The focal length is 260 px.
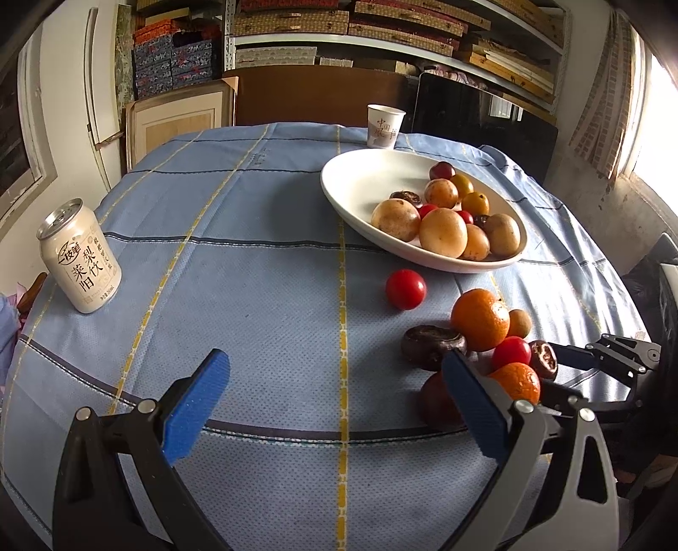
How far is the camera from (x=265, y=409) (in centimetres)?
14.0

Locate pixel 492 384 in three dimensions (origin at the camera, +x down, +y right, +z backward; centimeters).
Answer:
(3.8, 5.7, -7.6)

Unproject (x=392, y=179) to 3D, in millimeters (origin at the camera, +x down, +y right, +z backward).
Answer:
(-144, 81, -349)

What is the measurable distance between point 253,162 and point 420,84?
104.7cm

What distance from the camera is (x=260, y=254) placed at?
0.23 m

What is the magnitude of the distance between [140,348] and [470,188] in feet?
1.32

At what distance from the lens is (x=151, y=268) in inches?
8.07

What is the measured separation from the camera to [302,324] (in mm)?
185

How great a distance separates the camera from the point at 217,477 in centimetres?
10.5

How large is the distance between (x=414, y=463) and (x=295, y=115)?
1341 mm

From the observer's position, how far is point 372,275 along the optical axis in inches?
8.81

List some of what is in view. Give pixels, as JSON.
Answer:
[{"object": "cream drink can", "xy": [81, 263]}]

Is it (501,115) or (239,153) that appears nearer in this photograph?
(239,153)

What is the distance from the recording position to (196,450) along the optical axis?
0.11 metres

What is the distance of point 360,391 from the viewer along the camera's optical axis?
15.5 cm

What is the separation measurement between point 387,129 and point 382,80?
2.907 ft

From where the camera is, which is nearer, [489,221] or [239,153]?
[489,221]

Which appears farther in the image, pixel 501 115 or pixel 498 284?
pixel 501 115
